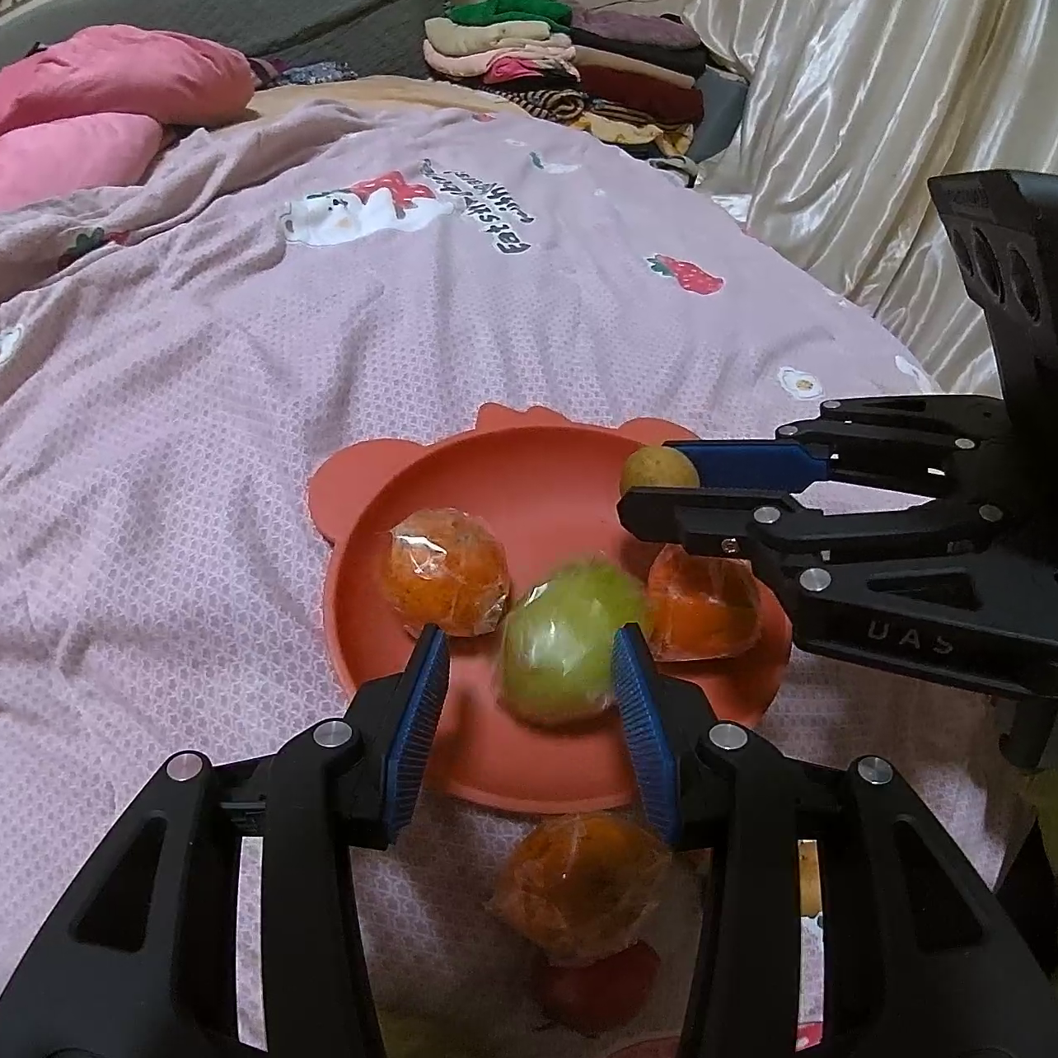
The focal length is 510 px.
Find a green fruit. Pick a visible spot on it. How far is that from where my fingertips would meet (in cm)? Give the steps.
Where the fingertips would meet: pixel (527, 650), depth ≈ 13.1 cm
Green fruit: pixel (559, 633), depth ≈ 12.7 cm
Ahead = object depth − fingertip depth = 12.7 − 13.1 = -0.4 cm
Right of the fingertips ≈ 0.8 cm
Down from the fingertips ≈ -0.6 cm
Total distance = √(ahead² + right² + down²) = √((-0.4)² + 0.8² + (-0.6)²) = 1.1 cm
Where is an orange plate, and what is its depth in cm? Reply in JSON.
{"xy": [536, 473], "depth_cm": 19.0}
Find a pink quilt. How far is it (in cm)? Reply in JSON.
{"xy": [114, 384], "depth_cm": 15.9}
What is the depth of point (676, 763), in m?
0.073
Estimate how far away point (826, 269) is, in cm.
116.8
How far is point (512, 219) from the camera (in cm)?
35.2
